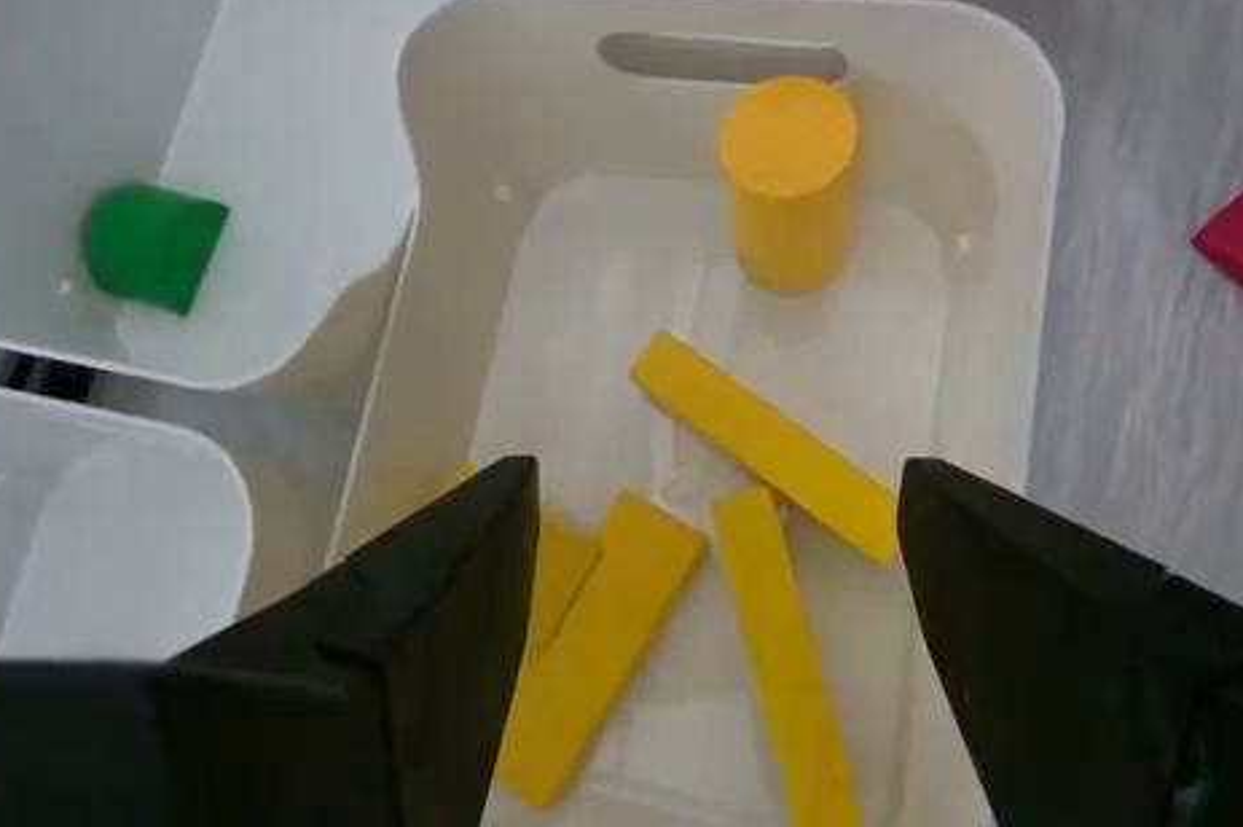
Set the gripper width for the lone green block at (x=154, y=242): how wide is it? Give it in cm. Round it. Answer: about 4 cm
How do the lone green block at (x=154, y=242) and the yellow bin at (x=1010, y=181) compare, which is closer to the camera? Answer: the yellow bin
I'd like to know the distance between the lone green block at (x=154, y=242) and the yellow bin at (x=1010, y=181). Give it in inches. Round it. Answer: about 10 in
